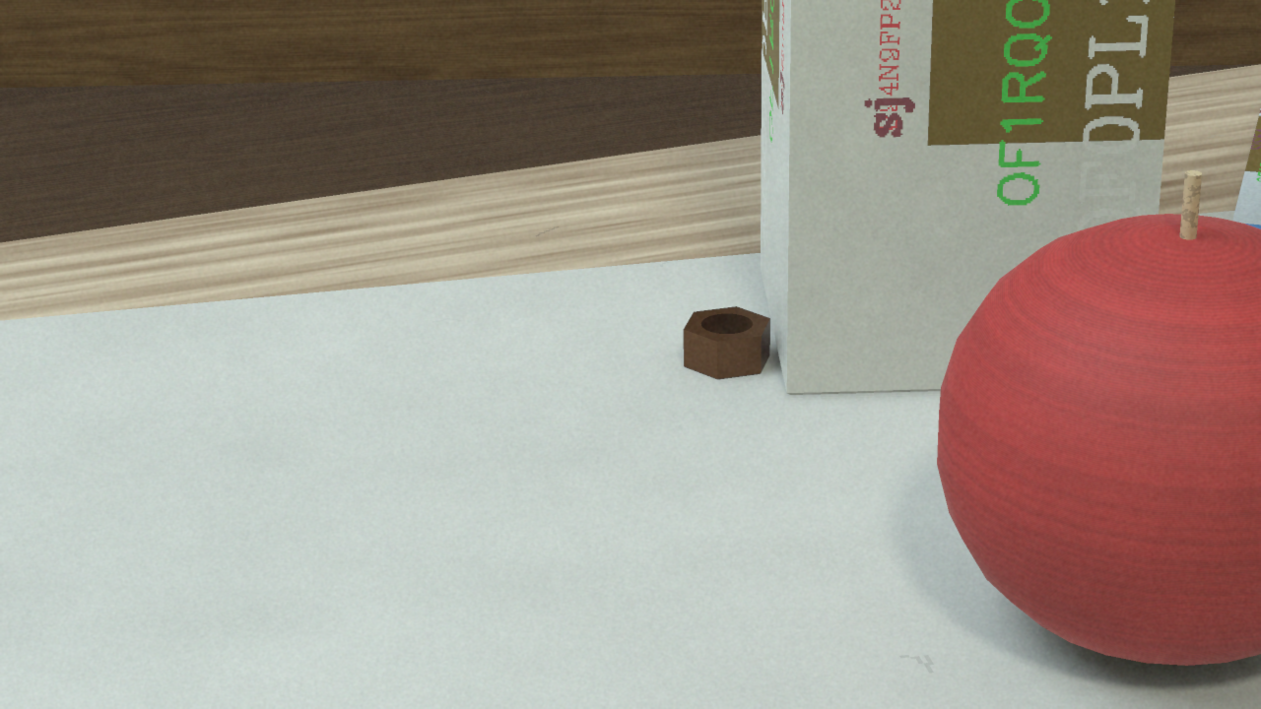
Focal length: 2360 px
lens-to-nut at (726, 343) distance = 18.5 inches
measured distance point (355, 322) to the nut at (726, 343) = 3.3 inches
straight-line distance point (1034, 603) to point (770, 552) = 2.4 inches
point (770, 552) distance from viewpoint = 16.1 inches
